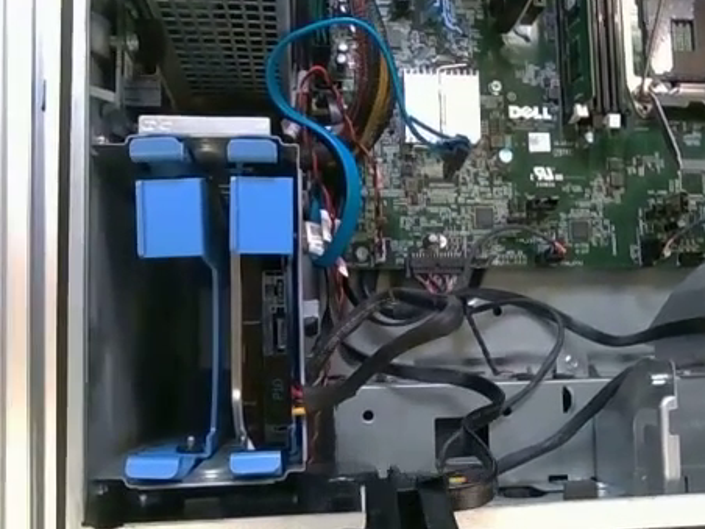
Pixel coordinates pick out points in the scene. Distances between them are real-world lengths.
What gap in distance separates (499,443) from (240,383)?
0.123m

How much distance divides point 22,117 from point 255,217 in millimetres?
225

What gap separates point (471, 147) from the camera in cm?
36.7

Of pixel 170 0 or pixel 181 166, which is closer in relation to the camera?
pixel 181 166

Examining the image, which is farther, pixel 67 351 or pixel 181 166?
pixel 181 166

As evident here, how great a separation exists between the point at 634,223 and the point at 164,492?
307 millimetres

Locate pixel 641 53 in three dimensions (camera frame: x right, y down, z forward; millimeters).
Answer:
(177, -128, 385)

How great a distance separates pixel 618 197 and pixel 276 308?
0.253 m

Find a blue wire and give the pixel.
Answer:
(347, 166)

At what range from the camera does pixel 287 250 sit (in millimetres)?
211

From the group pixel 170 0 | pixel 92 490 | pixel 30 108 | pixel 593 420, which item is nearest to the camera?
pixel 92 490

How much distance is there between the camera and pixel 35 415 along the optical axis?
1.088 ft

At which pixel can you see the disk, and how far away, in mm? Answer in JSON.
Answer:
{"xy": [270, 331], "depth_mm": 210}

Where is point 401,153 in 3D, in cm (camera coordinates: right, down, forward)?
(2.8, -6.3, 36.2)

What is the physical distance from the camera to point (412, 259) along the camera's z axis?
0.348m

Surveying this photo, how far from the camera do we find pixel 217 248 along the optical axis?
0.729 ft

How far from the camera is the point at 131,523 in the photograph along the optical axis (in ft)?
0.587

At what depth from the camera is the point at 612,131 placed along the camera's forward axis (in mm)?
377

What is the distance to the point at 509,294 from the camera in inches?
14.19
